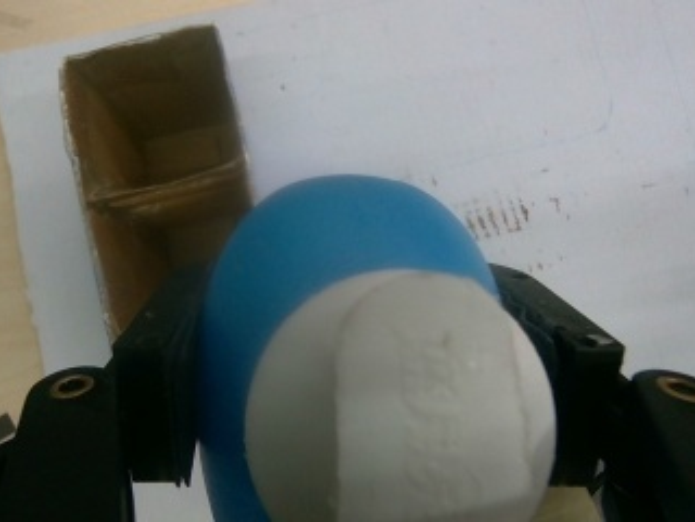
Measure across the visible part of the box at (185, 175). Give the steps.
Actual size ≈ 10.5 cm
Edge pixels: (81, 198), (246, 162)
Size in the image = √((246 - 81)² + (198 - 162)²) = 169 px
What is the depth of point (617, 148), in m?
0.470
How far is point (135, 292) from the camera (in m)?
0.331
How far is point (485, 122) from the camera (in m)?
0.467
